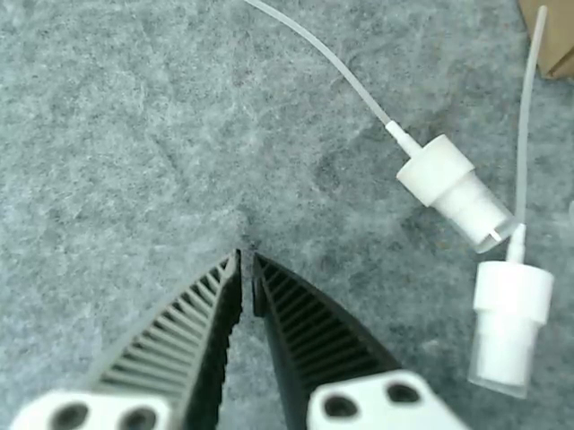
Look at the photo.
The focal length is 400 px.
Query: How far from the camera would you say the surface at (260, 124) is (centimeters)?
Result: About 16.1 centimeters.
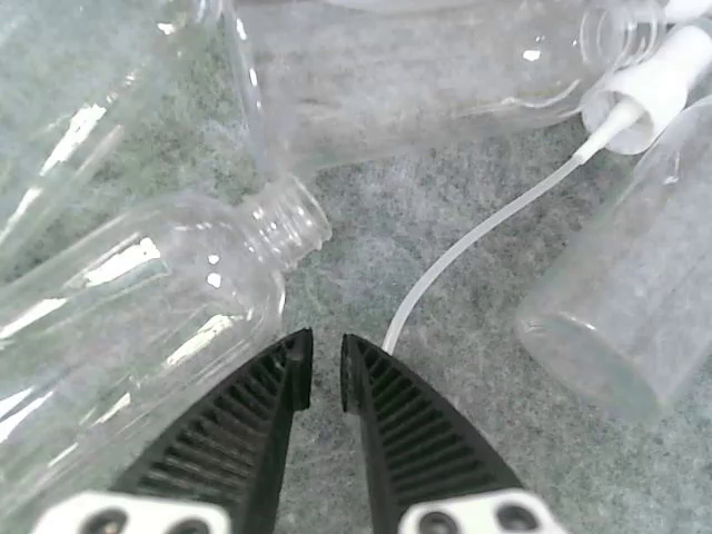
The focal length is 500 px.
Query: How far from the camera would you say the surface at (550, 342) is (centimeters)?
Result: About 15.1 centimeters.
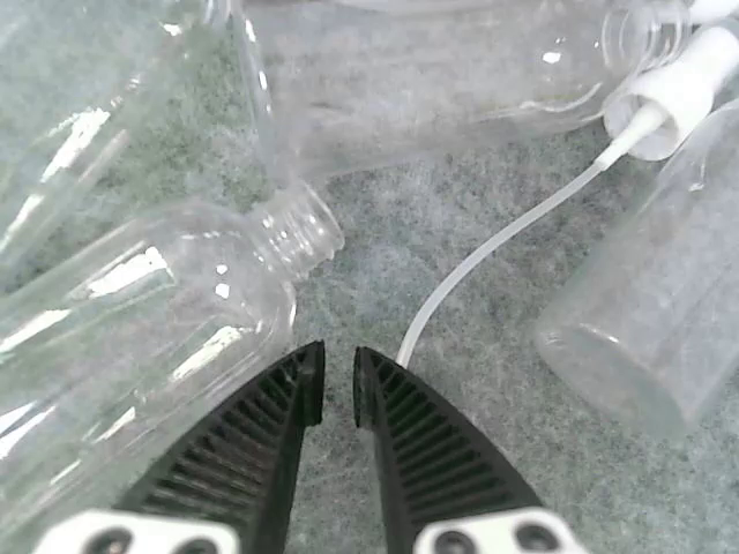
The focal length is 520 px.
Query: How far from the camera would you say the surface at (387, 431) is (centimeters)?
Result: About 10.0 centimeters.
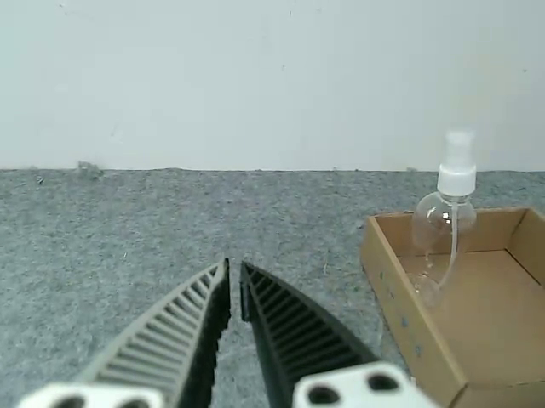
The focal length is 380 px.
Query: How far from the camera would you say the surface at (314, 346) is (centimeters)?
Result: About 9.0 centimeters.
